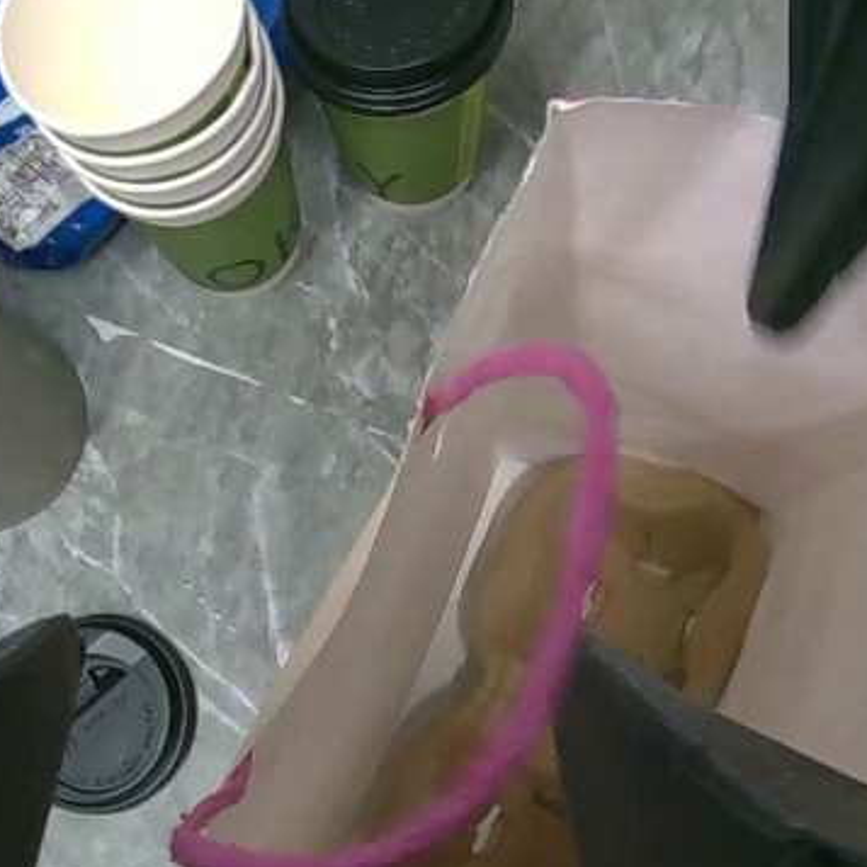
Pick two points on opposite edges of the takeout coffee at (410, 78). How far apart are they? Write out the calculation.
True span ≈ 7.0 cm
Edges: (302, 78), (486, 78)
Span in pixels = 486 - 302 = 184 px
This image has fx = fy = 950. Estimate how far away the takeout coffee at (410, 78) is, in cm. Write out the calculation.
Depth = focal length × true span / span in pixels = 950 × 7.0 / 184 = 36.1 cm
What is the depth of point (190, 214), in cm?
36.2
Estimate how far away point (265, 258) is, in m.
0.429
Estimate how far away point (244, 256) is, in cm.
41.3
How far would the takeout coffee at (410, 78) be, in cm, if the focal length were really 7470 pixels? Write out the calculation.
Depth = focal length × true span / span in pixels = 7470 × 7.0 / 184 = 284.2 cm
